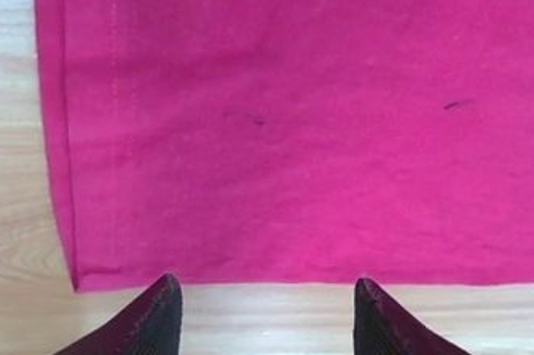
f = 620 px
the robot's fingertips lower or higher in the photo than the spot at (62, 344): higher
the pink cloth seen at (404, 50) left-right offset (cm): 4.8 right
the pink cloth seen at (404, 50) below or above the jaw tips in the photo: above
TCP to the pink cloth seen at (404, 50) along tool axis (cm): 10.7
